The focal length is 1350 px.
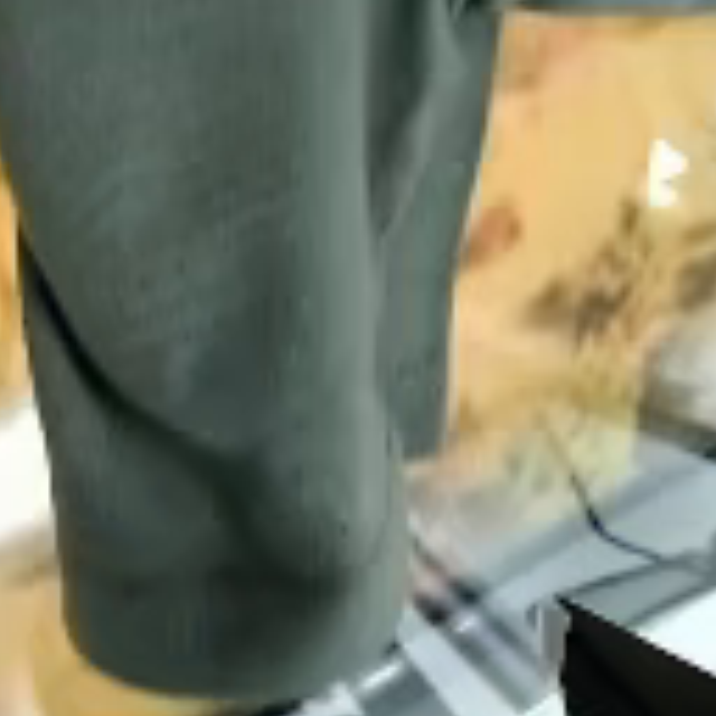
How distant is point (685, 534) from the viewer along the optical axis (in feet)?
1.160

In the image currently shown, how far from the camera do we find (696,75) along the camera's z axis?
0.260m

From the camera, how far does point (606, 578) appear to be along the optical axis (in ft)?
1.121

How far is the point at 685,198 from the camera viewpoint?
10.94 inches
